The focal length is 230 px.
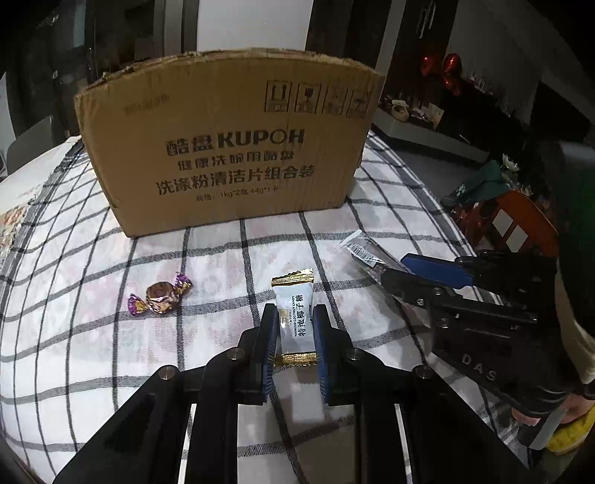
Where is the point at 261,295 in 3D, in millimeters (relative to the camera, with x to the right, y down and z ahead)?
(-26, 33, 173)

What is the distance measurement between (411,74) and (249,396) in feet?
8.88

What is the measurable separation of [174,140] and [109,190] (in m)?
0.07

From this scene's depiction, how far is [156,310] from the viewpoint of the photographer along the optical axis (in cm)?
14.4

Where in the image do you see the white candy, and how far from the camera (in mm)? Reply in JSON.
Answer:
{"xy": [295, 324], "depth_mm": 119}

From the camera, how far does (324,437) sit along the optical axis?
0.372 ft

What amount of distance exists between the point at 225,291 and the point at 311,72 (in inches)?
6.73

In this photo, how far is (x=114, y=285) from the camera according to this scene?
15.5 cm

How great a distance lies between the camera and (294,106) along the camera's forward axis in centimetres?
13.5

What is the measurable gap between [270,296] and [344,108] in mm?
156

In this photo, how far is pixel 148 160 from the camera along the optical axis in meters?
0.13

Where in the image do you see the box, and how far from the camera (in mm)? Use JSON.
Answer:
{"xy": [230, 141], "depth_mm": 145}

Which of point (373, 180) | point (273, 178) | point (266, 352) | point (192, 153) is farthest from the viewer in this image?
point (373, 180)

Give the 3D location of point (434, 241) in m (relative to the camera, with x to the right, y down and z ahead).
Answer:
(0.167, -0.014, 0.237)

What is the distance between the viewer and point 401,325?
6.68 inches

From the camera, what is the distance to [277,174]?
182 mm

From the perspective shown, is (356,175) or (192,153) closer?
(192,153)

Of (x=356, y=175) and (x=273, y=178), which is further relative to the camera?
(x=356, y=175)

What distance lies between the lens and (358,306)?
0.18 m
